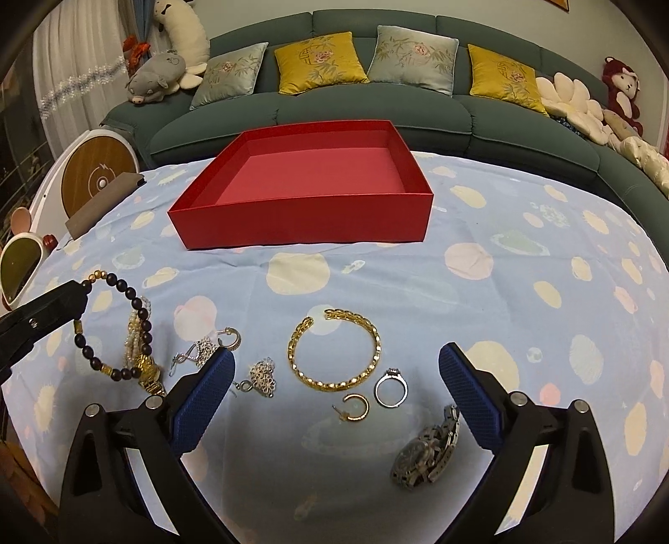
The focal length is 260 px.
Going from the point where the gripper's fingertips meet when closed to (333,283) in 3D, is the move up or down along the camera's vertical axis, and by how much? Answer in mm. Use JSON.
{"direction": "up", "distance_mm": 27}

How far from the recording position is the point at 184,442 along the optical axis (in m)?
0.06

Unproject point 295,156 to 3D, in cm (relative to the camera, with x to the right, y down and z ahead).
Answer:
(-6.0, -17.7, 36.8)

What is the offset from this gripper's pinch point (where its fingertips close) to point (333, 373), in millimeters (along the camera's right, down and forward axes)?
(-2, 26, 20)

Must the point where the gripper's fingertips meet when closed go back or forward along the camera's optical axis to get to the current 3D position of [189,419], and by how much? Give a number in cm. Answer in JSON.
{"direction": "back", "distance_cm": 6.4}

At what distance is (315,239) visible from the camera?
0.727 ft

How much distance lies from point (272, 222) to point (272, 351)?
0.10 meters

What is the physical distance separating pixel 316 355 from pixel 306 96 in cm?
100.6

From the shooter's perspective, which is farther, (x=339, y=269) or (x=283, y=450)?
(x=339, y=269)

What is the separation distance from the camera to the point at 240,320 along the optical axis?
17.9 centimetres

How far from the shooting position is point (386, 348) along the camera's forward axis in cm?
15.8

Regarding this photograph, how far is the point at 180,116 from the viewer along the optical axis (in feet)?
3.36

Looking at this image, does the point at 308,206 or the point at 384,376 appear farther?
the point at 308,206

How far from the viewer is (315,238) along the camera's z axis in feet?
0.72

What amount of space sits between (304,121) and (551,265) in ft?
2.81

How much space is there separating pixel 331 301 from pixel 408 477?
5.05 inches

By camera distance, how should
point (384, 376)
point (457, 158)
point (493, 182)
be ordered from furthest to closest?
point (457, 158), point (493, 182), point (384, 376)

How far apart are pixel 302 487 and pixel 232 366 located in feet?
0.26

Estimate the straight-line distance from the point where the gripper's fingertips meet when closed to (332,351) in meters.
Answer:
0.03

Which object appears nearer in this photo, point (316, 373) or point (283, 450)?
point (283, 450)

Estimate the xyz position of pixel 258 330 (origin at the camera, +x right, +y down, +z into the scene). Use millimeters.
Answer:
(-54, 42, 173)

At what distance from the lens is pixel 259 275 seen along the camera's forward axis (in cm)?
20.7

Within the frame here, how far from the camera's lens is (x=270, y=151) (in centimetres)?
38.3

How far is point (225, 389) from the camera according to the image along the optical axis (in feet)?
0.32

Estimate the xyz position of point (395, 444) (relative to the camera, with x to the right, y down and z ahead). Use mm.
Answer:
(34, 95, 116)

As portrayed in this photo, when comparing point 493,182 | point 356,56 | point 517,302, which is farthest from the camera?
point 356,56

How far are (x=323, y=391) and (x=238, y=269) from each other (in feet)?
0.42
